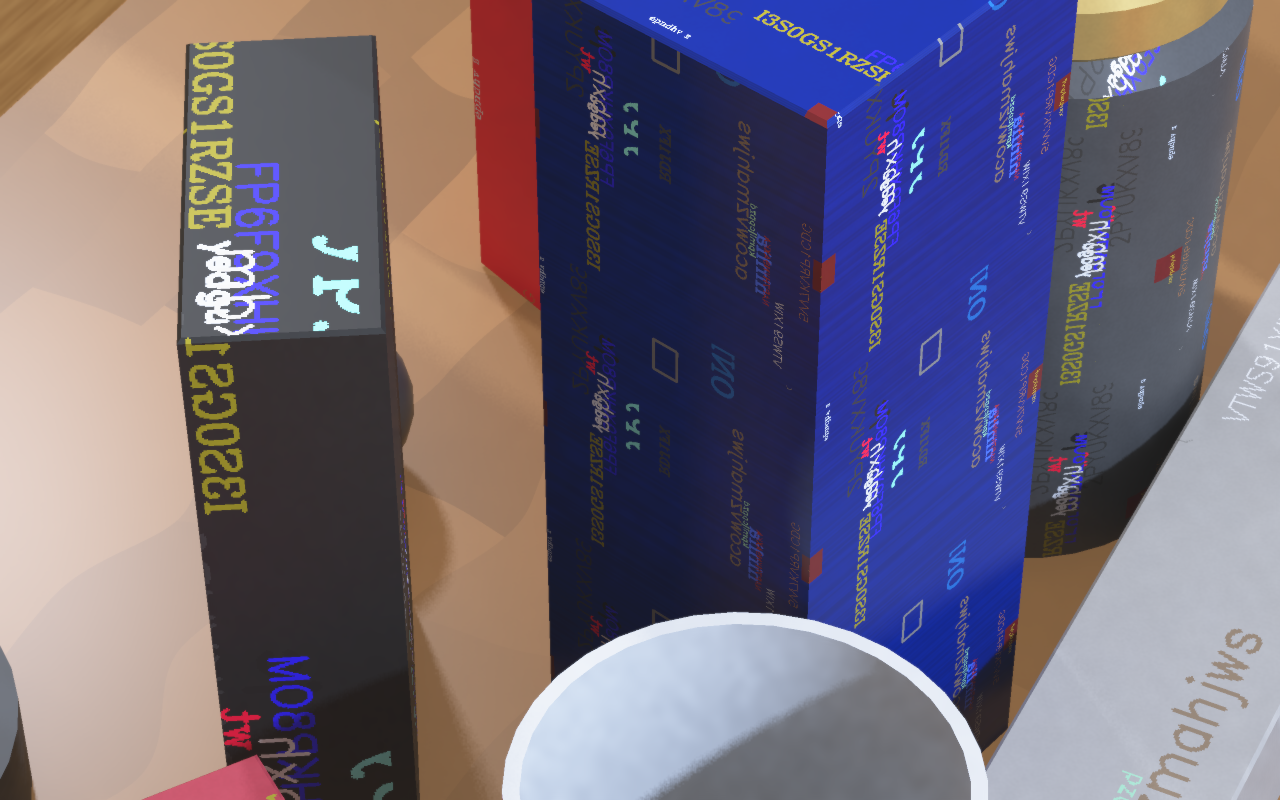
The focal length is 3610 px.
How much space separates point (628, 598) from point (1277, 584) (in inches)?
5.44

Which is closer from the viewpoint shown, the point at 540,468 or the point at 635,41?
the point at 635,41

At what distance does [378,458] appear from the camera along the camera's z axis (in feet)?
2.100

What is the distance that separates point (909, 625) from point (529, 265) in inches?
7.48

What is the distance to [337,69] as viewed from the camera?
0.675 m

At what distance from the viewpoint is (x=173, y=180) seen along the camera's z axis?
2.940 feet

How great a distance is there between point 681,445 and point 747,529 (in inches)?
0.77

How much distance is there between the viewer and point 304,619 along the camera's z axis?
666 millimetres

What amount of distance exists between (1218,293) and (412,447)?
0.198 meters

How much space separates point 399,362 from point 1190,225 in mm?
179

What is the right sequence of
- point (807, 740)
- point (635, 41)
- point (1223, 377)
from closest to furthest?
point (635, 41), point (807, 740), point (1223, 377)

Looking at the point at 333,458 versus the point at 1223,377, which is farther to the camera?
the point at 1223,377

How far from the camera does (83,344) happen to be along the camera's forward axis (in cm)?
85.0

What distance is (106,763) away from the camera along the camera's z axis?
752 millimetres

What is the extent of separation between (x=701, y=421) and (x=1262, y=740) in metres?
0.139

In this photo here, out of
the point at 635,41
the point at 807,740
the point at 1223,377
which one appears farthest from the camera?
the point at 1223,377

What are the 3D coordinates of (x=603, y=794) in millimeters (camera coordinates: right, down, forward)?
(-7, 73, 673)

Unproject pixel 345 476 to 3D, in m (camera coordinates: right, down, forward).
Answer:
(-0.052, 0.014, 0.642)

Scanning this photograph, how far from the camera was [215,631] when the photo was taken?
0.666 metres

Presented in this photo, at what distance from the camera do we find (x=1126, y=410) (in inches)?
30.13

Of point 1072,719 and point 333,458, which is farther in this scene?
point 1072,719

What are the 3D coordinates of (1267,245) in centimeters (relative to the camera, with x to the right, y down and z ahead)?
(15.2, -3.7, 87.6)

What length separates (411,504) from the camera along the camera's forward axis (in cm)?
81.0
